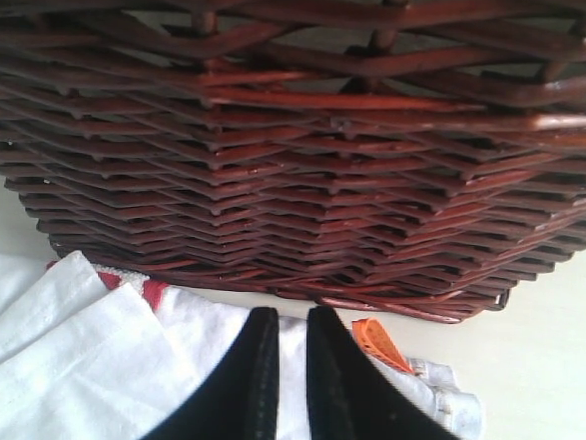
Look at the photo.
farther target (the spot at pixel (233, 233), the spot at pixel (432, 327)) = the spot at pixel (432, 327)
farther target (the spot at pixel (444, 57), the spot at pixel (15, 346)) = the spot at pixel (15, 346)
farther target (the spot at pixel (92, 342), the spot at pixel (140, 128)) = the spot at pixel (92, 342)
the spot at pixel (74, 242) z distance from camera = 27.3 centimetres
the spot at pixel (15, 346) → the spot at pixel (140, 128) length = 17.3 centimetres
